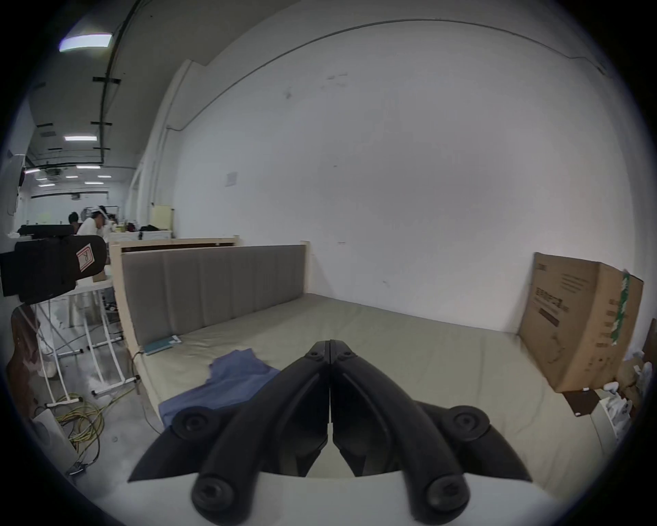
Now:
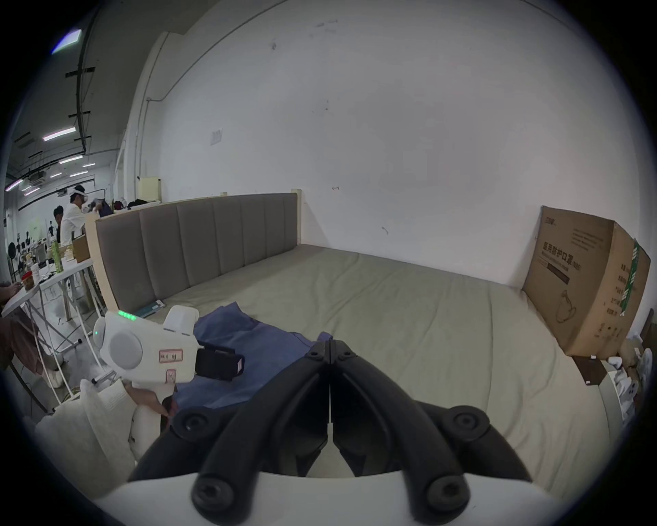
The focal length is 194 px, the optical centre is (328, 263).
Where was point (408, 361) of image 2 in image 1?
hidden
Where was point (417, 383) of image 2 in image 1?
hidden
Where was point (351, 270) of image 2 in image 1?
[354, 321]
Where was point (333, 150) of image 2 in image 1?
[341, 206]
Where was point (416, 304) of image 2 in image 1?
[411, 354]
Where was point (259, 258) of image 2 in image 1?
[268, 305]
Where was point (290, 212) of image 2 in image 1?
[299, 263]
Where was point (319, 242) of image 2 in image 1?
[325, 293]
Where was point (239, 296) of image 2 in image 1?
[251, 341]
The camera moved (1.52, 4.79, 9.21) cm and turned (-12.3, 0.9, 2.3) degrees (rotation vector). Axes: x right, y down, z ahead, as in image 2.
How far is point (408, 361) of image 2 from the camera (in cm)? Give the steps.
In image 1: hidden, so can't triangulate
Estimated depth ≈ 40.0 cm
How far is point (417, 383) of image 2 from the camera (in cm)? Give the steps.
In image 1: hidden, so can't triangulate
Estimated depth ≈ 33.8 cm
